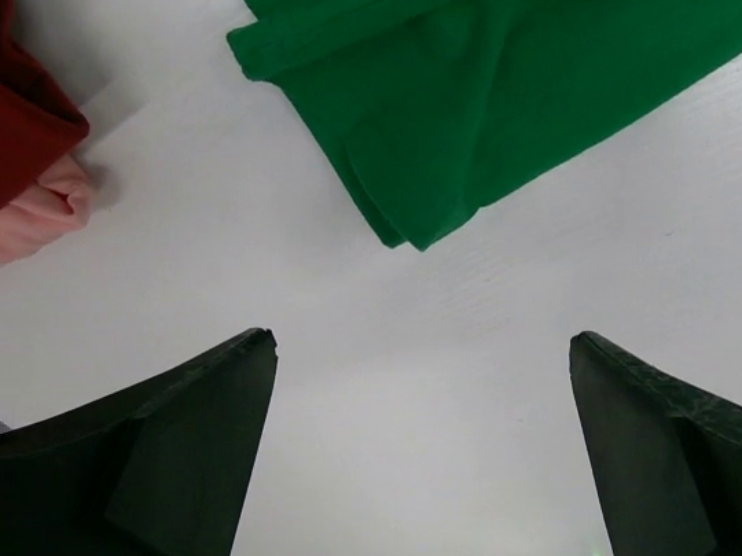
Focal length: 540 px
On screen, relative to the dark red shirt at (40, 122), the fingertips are lower.
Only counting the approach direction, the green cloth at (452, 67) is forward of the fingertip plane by 0.082 m.
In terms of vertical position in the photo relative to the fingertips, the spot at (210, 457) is further down.
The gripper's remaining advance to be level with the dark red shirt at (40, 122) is 0.058 m.
